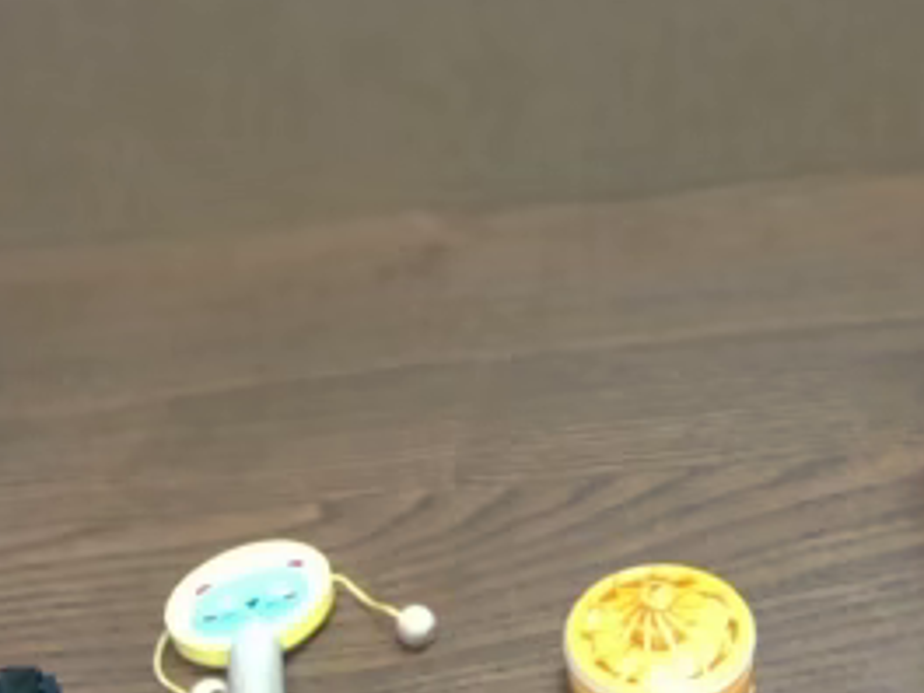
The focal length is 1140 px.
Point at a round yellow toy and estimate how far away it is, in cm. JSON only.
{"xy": [659, 638], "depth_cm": 30.5}
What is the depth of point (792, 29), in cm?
58.5
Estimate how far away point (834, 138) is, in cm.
61.6
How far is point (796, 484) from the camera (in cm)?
39.4
